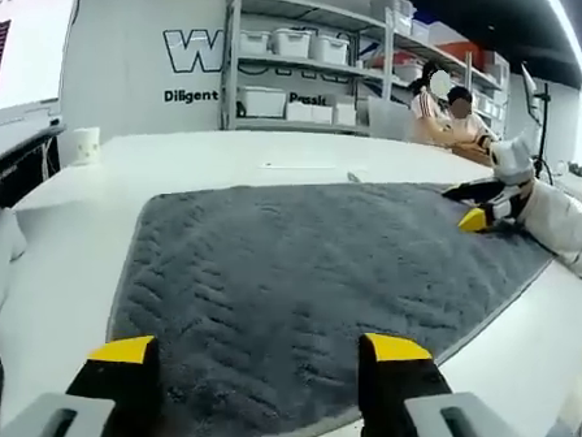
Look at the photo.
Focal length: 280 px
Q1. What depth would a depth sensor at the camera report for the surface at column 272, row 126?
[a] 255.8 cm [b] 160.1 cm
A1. [a] 255.8 cm

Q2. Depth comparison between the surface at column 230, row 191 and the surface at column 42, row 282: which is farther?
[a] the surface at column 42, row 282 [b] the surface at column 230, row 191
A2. [b] the surface at column 230, row 191

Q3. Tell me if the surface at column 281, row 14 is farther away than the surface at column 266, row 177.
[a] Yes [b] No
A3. [a] Yes

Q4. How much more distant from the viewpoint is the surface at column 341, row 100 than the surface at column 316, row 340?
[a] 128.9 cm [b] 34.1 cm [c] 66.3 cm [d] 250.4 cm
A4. [d] 250.4 cm

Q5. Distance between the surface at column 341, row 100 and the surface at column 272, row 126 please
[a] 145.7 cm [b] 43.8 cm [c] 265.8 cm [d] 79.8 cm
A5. [d] 79.8 cm

